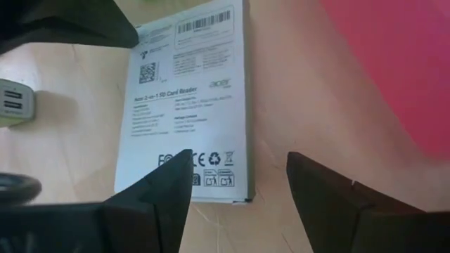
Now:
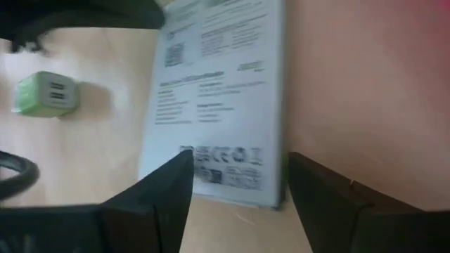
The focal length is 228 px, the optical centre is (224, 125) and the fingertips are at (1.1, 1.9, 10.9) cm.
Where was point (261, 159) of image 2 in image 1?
[234, 161]
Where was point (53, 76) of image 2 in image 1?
[10, 85]
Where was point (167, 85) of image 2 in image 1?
[142, 100]
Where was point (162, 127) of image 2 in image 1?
[139, 138]
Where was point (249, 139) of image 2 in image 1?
[222, 145]
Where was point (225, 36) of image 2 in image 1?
[197, 57]
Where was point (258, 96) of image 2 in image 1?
[228, 108]
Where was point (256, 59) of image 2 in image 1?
[226, 77]
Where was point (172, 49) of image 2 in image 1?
[146, 67]
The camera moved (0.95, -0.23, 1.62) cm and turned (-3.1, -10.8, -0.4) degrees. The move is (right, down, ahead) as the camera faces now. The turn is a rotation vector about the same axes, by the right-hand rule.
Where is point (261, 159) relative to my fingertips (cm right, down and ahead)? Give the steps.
In image 1: (234, 161)
Lens distortion: small, but the parallax is too slight for a reliable depth
Depth ≈ 9.4 cm
Right of the camera = (x − centre x) × depth / focal length = (261 − 224) × 9.4 / 228 = 1.5 cm
Down from the camera = (y − centre y) × depth / focal length = (159 − 125) × 9.4 / 228 = 1.4 cm
From the fingertips = (right, down, depth) − fingertips = (1.5, 1.4, 9.4) − (1.1, 1.9, 10.9) = (0.4, -0.5, -1.5) cm
Would closing now pinch that exact spot? yes
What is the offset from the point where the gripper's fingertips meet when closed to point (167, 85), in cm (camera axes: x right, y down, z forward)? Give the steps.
In image 1: (142, 100)
Lens distortion: small
With the camera's turn undone = (142, 100) rotated by (3.1, 10.8, 0.4) degrees = (188, 88)
Disparity in x = 188 − 167 = 21 px
Pixels from centre = 188 − 224 = -36 px
Depth = (focal length × move right − pixels from centre × move ahead) / disparity = (228 × 0.95 − (-36) × 1.62) / 21 = (216.6 − (-58.32)) / 21 = 274.92 / 21 = 13.1 cm
Right of the camera = (x − centre x) × depth / focal length = (167 − 224) × 13.1 / 228 = -3.3 cm
Down from the camera = (y − centre y) × depth / focal length = (85 − 125) × 13.1 / 228 = -2.3 cm
From the fingertips = (right, down, depth) − fingertips = (-3.3, -2.3, 13.1) − (1.1, 1.9, 10.9) = (-4.4, -4.2, 2.2) cm
Would closing now pinch that exact spot? no
